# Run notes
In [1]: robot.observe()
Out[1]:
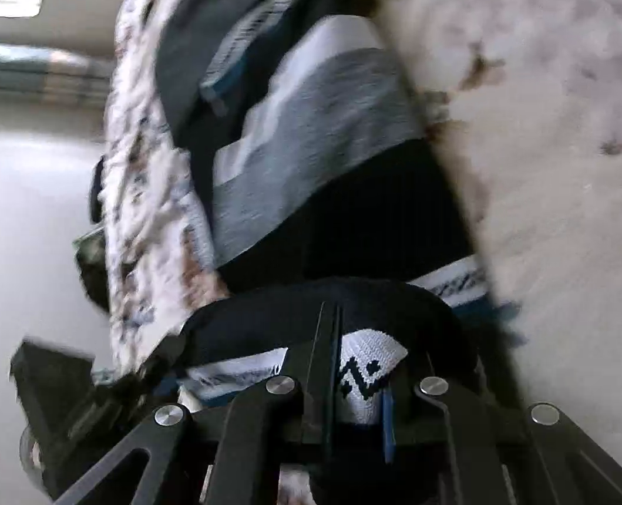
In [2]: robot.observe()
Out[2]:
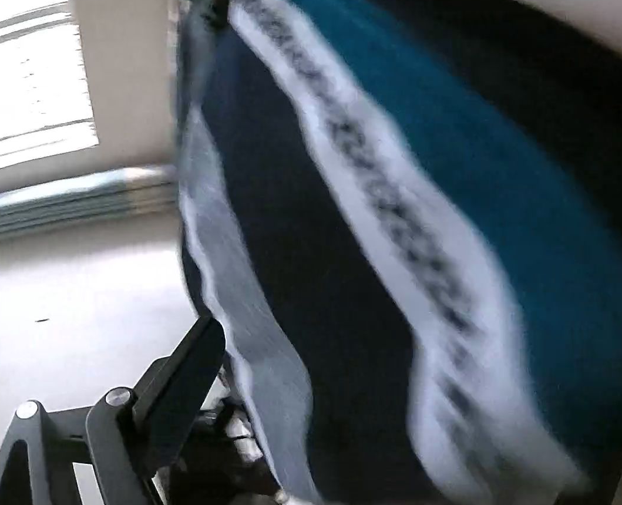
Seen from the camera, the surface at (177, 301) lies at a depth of two hundred seventeen centimetres.
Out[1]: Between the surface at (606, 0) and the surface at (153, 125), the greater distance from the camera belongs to the surface at (153, 125).
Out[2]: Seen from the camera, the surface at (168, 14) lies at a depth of one hundred twenty-eight centimetres.
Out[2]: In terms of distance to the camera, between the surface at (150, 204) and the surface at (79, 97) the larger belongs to the surface at (150, 204).
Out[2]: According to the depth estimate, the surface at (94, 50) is one hundred twenty-nine centimetres from the camera.
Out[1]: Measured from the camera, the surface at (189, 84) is forty centimetres away.
